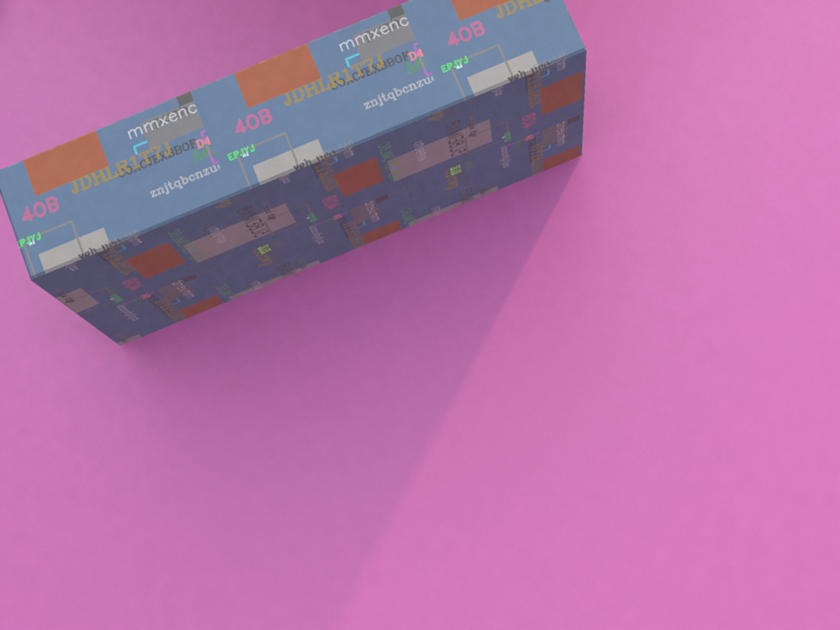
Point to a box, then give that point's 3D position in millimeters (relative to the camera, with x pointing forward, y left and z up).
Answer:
[298,159], at (458, 36, 46)

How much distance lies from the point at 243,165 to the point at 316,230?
0.06 m

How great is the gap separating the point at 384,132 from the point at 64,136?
16.7 cm

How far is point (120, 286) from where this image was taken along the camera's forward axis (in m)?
0.49

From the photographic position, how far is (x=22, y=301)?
0.56m

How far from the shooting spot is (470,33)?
1.515 feet

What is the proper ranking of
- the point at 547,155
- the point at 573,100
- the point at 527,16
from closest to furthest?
the point at 527,16
the point at 573,100
the point at 547,155

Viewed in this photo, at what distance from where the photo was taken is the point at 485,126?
19.11 inches

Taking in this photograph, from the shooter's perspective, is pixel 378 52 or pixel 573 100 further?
pixel 573 100

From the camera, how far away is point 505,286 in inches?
21.45

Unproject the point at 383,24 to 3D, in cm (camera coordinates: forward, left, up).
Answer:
(46.5, 1.1, 8.7)

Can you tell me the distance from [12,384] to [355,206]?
0.14m

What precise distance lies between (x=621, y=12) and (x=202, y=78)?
0.512ft

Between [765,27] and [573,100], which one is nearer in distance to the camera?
[573,100]

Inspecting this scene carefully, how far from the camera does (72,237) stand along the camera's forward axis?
1.505 ft

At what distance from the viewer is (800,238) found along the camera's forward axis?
539 mm

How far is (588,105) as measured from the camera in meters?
0.56

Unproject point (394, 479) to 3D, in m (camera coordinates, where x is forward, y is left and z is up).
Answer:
(0.533, 0.009, -0.057)
